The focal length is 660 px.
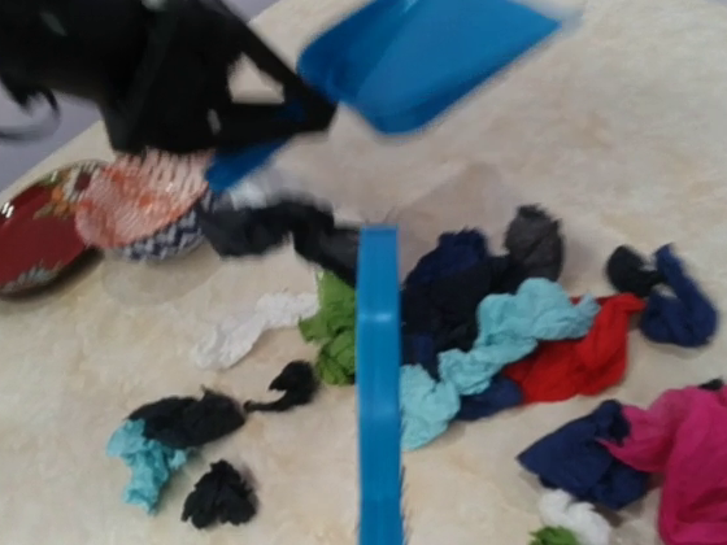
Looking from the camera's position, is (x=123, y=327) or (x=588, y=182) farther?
(x=123, y=327)

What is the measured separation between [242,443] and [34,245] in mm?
308

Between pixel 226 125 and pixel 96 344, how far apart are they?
25.0cm

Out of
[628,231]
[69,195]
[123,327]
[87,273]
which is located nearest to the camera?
[628,231]

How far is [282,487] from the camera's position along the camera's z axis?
0.340 m

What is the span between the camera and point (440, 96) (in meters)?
0.285

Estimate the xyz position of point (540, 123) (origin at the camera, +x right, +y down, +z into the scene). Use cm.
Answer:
(13.0, -10.9, 47.1)

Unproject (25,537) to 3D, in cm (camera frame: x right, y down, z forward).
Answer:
(-20.5, 16.1, 36.0)

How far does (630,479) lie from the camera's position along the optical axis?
0.275 m

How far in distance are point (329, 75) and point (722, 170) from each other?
25.9 centimetres

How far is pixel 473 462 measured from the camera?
320 mm

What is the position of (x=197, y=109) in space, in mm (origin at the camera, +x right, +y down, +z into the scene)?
(-66, -65, 254)

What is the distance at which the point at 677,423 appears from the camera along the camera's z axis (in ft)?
0.894

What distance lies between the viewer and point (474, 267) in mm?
372

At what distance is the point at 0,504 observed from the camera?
38.1 cm

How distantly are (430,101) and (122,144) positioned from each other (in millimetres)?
131

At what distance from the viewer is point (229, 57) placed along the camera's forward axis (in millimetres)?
250

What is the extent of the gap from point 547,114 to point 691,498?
0.307m

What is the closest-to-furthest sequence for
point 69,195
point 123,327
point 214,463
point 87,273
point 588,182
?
point 214,463
point 588,182
point 123,327
point 87,273
point 69,195

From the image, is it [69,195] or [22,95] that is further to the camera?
[69,195]

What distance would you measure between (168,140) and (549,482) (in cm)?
21.9

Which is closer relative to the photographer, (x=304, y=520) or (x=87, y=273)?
(x=304, y=520)

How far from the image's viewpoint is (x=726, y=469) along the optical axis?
0.254 metres
